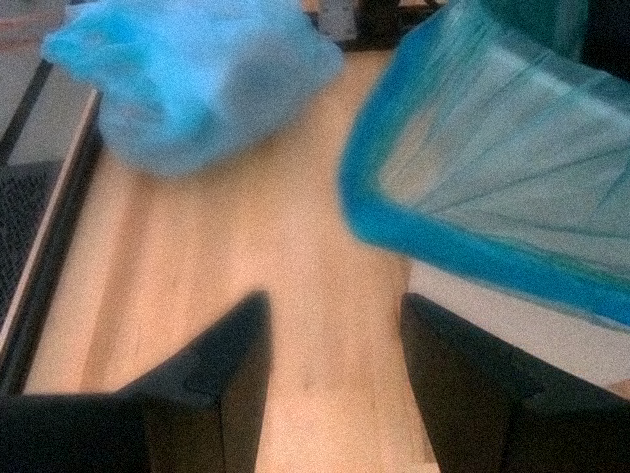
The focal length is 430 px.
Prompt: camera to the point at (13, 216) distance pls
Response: approximately 727 mm

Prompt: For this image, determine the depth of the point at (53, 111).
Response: approximately 1789 mm

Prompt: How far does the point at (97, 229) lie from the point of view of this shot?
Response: approximately 469 mm

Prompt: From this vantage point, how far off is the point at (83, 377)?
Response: approximately 378 mm

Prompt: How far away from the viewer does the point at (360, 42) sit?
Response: approximately 619 mm

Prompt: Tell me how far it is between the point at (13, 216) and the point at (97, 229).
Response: approximately 386 mm

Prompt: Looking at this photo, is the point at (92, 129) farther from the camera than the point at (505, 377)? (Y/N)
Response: Y

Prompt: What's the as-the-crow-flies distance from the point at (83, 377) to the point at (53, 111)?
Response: approximately 1809 mm

